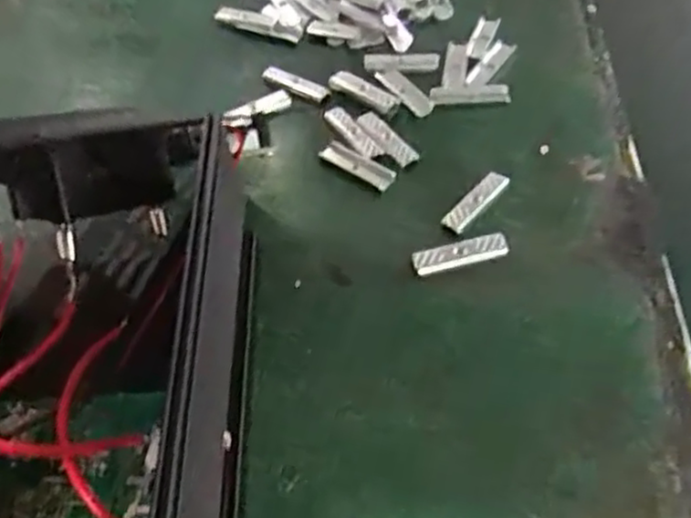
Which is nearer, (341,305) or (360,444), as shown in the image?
(360,444)

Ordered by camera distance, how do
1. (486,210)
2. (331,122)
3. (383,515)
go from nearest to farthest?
(383,515), (486,210), (331,122)

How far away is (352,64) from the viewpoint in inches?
11.31

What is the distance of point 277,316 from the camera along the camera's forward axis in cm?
21.7

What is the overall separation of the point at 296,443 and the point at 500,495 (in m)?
0.06

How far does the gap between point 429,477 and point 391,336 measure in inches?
1.75

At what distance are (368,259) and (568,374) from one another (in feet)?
0.23

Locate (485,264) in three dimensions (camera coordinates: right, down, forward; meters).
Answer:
(0.044, 0.002, 0.221)

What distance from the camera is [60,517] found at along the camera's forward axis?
174 mm

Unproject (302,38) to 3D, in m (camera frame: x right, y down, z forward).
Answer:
(-0.019, -0.095, 0.299)

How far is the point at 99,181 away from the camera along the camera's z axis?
0.18 meters

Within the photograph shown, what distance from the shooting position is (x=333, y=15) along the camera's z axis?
0.995 feet

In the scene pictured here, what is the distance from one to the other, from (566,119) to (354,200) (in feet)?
0.28

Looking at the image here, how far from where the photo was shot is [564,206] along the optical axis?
0.760 feet

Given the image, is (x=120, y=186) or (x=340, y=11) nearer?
(x=120, y=186)

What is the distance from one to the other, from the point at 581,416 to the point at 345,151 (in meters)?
0.12

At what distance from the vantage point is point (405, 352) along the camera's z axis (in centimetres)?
20.8

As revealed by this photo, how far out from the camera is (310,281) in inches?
8.79

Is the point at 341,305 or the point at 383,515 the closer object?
the point at 383,515

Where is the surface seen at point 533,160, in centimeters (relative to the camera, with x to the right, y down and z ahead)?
(6.7, -3.5, 24.7)

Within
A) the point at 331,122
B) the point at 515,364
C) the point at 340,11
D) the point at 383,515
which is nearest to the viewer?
the point at 383,515

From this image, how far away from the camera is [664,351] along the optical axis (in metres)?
0.20

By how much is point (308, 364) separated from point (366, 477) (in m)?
0.04
